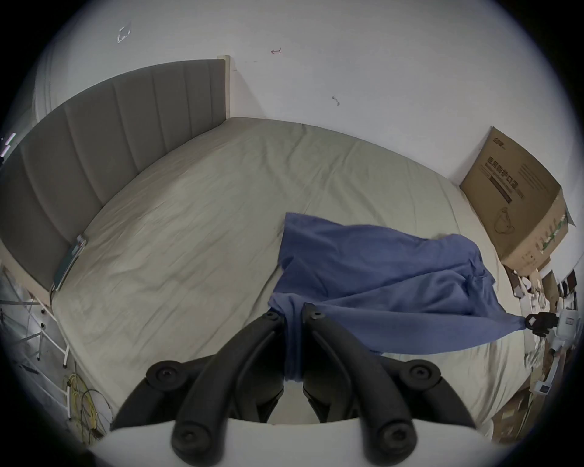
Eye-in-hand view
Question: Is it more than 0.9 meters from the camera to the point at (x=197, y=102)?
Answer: No

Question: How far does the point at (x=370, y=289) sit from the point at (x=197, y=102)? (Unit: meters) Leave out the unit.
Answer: 0.877

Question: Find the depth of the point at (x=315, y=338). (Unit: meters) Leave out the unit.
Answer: 0.071

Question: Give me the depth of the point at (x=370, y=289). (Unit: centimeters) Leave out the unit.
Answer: 22.8

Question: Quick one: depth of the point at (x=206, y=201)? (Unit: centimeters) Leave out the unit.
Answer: 34.2

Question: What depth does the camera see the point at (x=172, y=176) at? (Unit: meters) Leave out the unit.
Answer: 0.394

